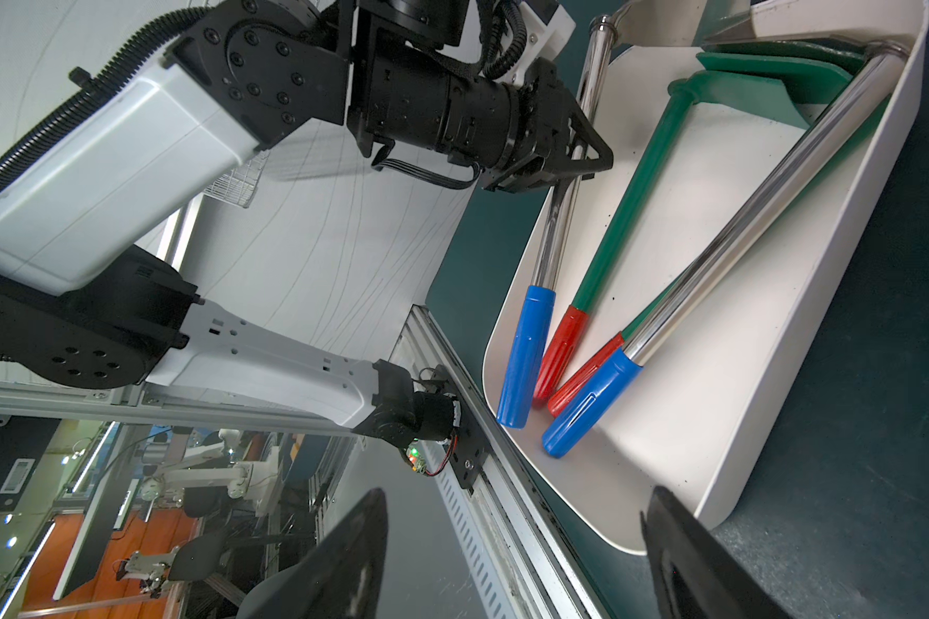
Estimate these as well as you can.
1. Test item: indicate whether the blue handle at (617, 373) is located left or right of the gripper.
Right
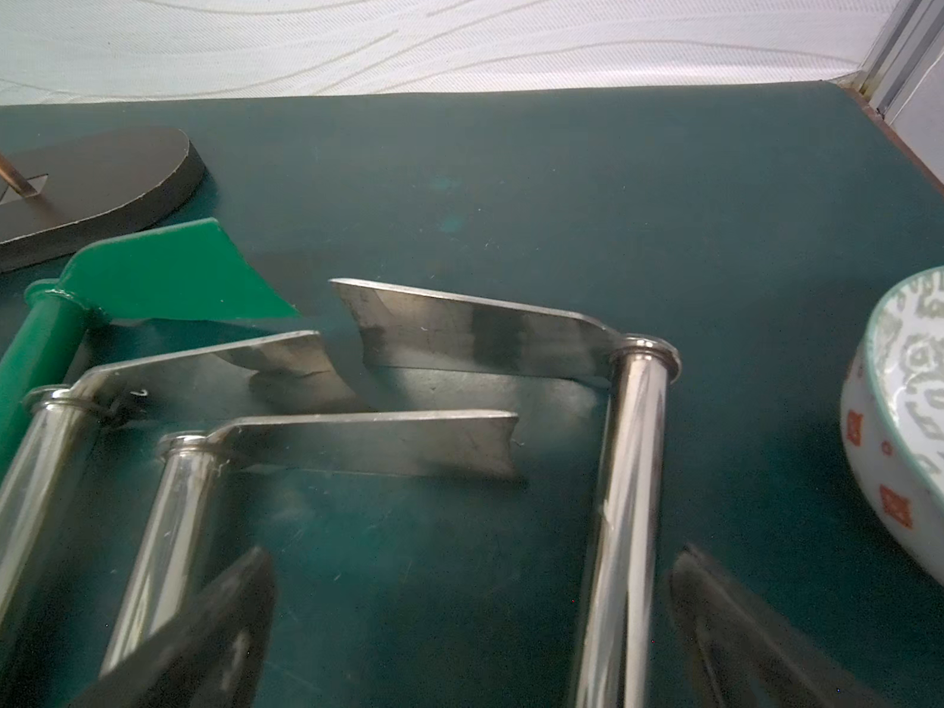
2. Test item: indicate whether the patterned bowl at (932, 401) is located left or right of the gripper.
Right
